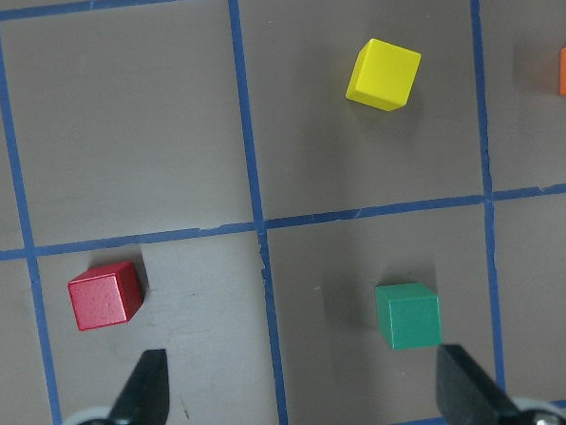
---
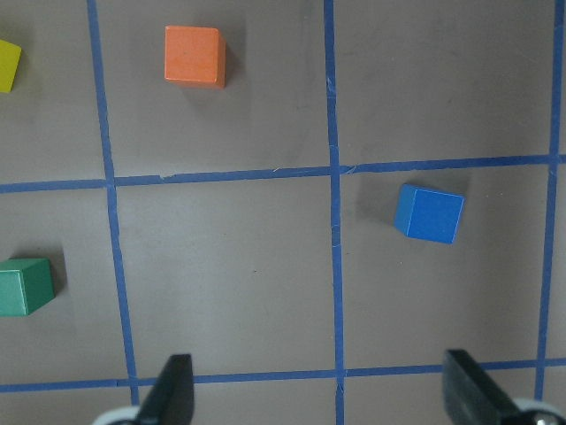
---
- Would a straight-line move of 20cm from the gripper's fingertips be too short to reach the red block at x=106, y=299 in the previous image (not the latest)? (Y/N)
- Y
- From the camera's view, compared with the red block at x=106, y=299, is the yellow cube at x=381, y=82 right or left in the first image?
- right
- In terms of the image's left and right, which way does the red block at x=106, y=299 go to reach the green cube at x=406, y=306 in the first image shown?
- right
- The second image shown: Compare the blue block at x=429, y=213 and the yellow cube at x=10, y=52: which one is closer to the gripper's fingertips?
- the blue block
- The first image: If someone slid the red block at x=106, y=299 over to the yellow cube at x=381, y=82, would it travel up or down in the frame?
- up
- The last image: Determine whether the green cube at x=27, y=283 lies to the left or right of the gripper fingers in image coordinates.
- left
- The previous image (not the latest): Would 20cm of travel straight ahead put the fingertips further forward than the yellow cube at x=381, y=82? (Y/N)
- N
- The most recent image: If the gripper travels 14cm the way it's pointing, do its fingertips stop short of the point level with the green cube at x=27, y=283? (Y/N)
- Y
